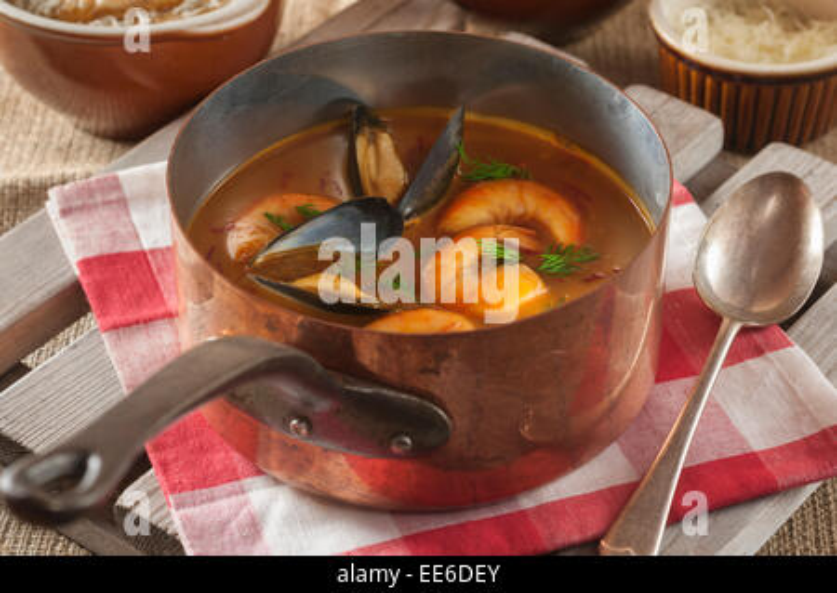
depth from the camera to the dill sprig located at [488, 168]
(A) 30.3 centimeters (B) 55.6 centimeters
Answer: B
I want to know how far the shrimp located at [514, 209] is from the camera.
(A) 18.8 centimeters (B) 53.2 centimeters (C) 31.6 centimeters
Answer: B
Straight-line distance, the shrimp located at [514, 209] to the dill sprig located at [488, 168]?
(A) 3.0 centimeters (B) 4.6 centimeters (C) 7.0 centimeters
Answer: A
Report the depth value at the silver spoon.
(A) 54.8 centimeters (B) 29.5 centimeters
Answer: A
